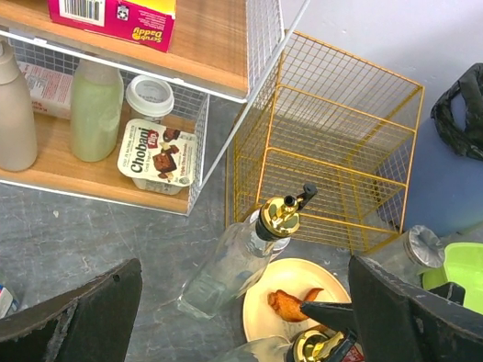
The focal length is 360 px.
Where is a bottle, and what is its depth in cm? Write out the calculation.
Position in the image: (97, 83)
Endpoints: (71, 109), (120, 113)
Span in pixels = √((120 − 71)² + (113 − 109)²) = 49 px
Real span ≈ 6.2 cm
Depth = focal length × real span ÷ span in pixels = 360 × 6.2 ÷ 49 = 45.6 cm
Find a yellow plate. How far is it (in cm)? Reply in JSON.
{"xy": [293, 276], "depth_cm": 58.5}
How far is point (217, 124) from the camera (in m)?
0.687
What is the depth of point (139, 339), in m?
0.459
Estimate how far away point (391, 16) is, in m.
0.630
